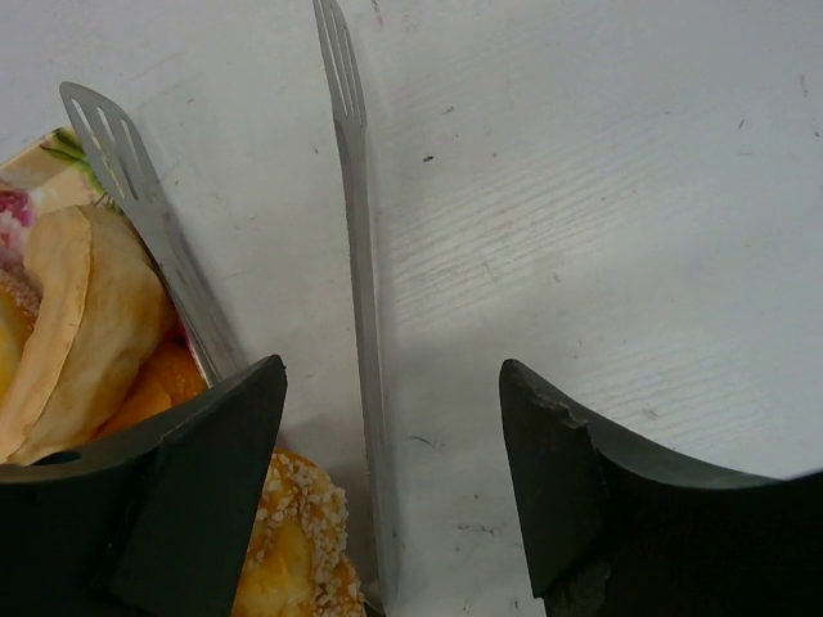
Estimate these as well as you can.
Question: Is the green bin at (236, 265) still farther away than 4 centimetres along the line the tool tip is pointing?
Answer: not in this picture

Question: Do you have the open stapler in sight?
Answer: no

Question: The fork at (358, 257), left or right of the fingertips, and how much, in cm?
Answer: 1.8 centimetres to the left

